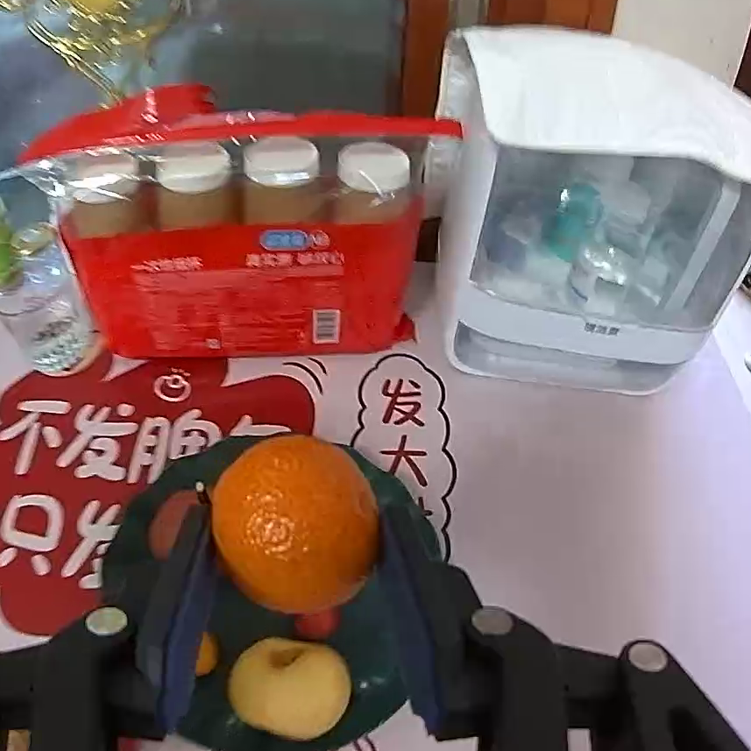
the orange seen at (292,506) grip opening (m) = 0.03
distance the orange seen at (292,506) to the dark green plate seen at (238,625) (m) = 0.28
